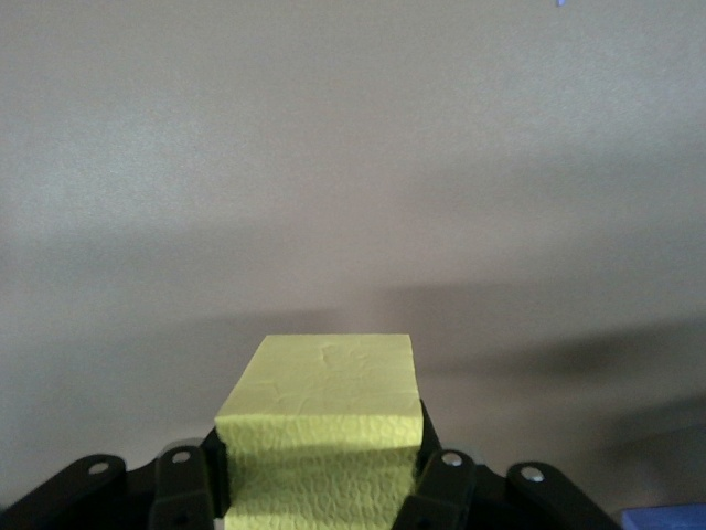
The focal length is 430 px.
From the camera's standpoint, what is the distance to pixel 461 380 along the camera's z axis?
0.280 metres

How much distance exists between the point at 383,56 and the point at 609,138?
13.8cm

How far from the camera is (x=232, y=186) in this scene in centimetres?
25.5

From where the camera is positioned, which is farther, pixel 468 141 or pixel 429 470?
pixel 468 141

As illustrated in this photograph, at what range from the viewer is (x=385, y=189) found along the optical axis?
0.832 feet

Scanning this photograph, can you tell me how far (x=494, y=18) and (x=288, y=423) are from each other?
0.761 ft

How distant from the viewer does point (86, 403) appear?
290 millimetres

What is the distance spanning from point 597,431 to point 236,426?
0.864 ft

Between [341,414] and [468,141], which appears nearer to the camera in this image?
[341,414]

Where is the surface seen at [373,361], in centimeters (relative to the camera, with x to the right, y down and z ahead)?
(0.6, 3.4, 15.8)

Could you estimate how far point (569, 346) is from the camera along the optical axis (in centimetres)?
27.3

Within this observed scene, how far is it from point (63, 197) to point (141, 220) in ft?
0.162

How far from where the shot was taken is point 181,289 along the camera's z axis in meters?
0.270

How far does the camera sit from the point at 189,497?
91 mm

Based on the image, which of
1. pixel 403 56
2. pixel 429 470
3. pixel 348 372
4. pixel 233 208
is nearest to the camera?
pixel 429 470

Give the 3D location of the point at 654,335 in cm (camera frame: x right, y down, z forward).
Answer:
(19.0, 4.2, 27.0)

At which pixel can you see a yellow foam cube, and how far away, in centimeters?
[324, 425], 12.2 centimeters

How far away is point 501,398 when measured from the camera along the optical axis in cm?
28.2
